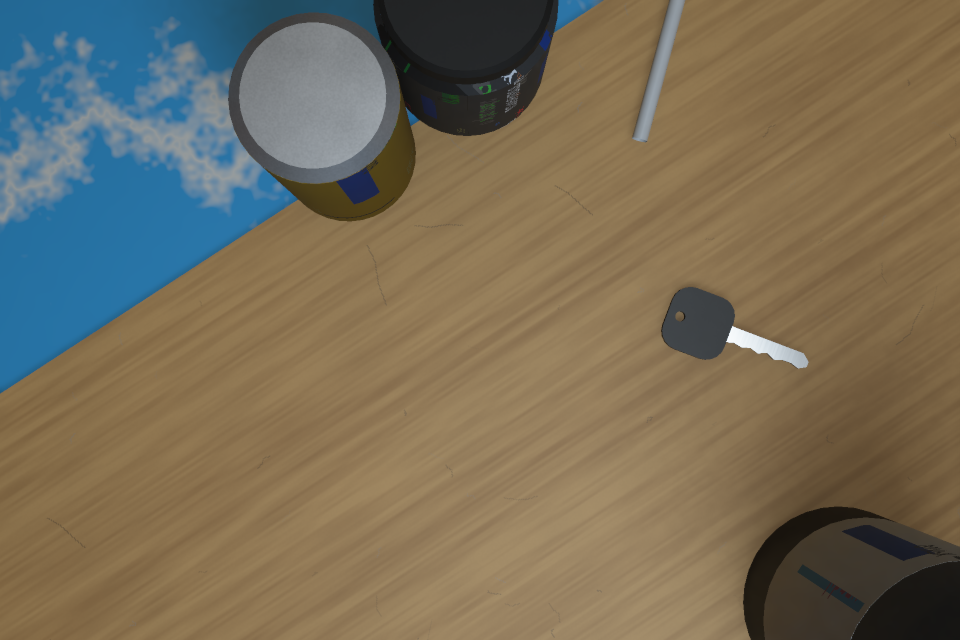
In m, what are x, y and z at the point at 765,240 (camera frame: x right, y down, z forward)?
(0.114, -0.032, 0.574)

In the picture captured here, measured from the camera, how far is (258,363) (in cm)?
57.1

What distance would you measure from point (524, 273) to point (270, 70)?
167 millimetres

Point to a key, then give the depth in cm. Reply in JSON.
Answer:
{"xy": [715, 329], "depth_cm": 56.9}

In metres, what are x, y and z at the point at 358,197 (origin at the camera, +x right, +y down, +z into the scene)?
(-0.042, -0.042, 0.498)

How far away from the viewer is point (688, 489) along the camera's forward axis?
571 mm

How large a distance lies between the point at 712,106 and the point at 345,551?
0.230m

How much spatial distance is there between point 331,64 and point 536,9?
0.070 metres

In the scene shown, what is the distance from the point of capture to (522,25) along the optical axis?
461 mm

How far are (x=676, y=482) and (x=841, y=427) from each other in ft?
0.227

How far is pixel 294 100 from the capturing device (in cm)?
44.0

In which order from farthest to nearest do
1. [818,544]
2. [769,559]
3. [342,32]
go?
[769,559]
[818,544]
[342,32]

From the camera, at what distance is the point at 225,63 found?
0.576 m

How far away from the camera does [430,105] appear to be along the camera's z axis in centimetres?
51.5

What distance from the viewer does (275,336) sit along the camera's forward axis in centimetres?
57.2

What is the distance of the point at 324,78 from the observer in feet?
1.443

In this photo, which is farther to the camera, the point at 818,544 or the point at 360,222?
the point at 360,222
